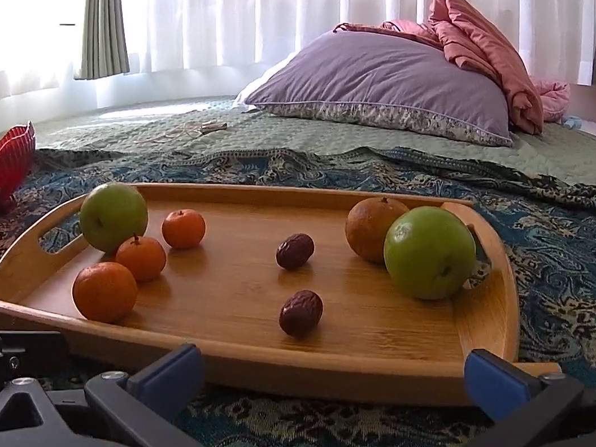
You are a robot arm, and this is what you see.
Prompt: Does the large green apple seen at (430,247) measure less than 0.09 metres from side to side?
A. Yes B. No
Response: A

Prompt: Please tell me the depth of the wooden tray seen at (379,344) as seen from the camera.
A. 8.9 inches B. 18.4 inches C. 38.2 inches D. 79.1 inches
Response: A

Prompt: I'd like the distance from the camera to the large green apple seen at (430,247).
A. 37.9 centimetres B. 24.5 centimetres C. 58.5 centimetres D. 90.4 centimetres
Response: B

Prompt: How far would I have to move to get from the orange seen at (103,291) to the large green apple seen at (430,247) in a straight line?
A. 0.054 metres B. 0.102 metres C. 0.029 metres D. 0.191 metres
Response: D

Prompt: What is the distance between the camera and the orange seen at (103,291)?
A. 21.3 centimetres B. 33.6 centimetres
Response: A

